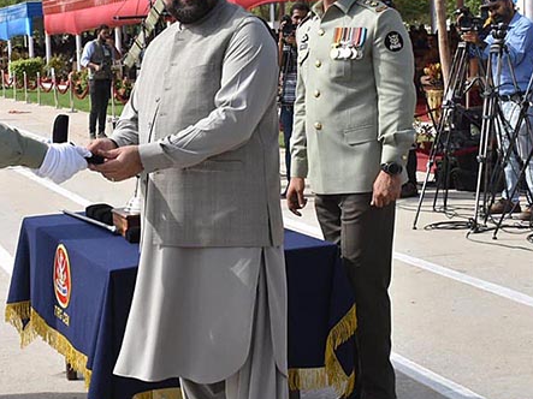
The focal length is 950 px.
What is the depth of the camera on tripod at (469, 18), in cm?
849.2
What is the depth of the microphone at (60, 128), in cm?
353.9
